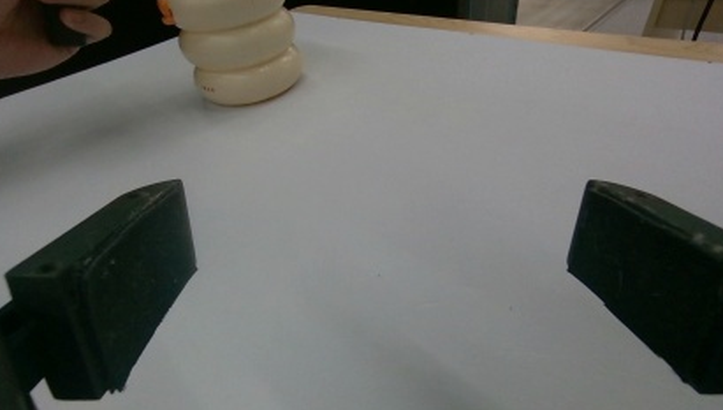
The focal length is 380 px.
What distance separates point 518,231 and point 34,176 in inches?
14.12

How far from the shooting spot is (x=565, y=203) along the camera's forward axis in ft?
0.65

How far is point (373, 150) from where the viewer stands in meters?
0.26

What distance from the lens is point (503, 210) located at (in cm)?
20.1

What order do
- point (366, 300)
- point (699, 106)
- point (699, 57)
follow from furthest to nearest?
point (699, 57) → point (699, 106) → point (366, 300)

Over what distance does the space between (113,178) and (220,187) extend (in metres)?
0.10

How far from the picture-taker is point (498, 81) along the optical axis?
1.034 feet

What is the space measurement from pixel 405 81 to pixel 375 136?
93 millimetres

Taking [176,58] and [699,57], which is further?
[176,58]

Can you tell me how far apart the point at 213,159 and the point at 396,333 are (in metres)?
0.20

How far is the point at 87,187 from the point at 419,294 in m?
0.26

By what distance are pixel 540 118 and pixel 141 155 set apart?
303 millimetres

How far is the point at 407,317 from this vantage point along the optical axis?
0.528 feet

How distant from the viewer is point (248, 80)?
32.4 cm

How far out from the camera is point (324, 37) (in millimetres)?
471

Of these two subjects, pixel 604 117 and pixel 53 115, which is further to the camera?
pixel 53 115

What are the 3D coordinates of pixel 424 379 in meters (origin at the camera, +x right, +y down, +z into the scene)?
(0.023, 0.064, 0.140)

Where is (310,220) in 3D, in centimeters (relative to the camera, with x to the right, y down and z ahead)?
(-2.9, 0.9, 21.6)

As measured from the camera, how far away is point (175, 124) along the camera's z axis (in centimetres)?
33.8

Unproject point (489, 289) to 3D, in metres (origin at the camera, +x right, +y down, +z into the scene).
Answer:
(0.056, 0.037, 0.165)

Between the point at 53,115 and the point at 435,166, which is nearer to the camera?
the point at 435,166

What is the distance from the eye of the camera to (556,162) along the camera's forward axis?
8.85 inches

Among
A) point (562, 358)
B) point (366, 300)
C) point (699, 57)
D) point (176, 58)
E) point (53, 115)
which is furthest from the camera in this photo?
point (176, 58)
